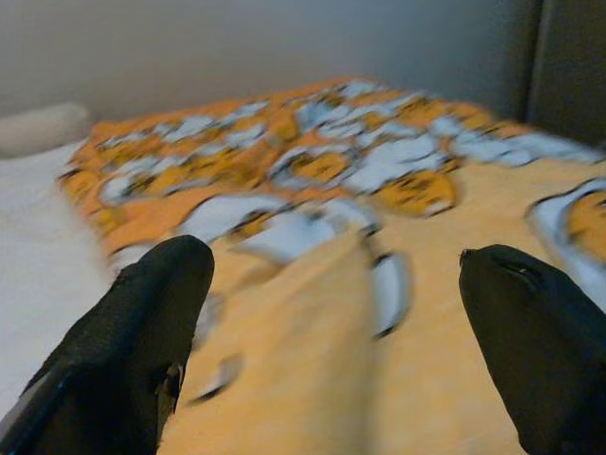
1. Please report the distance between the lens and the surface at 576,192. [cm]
46.9 cm, roughly.
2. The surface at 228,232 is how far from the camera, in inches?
Roughly 18.8 in.
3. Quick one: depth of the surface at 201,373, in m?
Depth: 0.292 m.
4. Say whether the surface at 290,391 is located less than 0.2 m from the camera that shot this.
No.
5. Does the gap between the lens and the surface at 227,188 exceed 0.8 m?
No.
